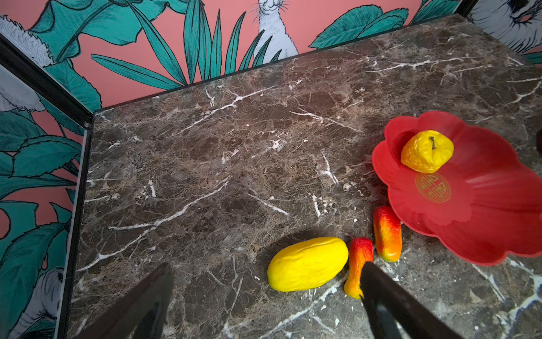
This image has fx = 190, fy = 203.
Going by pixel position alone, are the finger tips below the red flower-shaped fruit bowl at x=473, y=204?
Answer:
Yes.
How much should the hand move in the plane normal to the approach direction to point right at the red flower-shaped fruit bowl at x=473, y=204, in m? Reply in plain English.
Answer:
In gripper coordinates, pointing the fingers straight at the red flower-shaped fruit bowl at x=473, y=204 calls for a shift of 0.353 m to the right and 0.114 m down.
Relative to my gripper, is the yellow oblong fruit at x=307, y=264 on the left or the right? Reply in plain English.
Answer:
To bring the tool in line with the yellow oblong fruit at x=307, y=264, nudge it right.
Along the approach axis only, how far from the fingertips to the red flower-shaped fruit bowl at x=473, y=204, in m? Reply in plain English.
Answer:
Projected onto the approach axis, the distance from the fingertips to the red flower-shaped fruit bowl at x=473, y=204 comes to 0.194 m.
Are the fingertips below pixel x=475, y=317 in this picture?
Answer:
No.
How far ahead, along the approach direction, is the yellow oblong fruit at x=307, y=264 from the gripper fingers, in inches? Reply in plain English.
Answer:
To be level with the yellow oblong fruit at x=307, y=264, the gripper must still advance 4.8 in.
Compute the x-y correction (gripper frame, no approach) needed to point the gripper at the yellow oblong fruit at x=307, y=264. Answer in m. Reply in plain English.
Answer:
To line the gripper up with the yellow oblong fruit at x=307, y=264 in its own frame, it should move 0.061 m to the right and 0.154 m down.
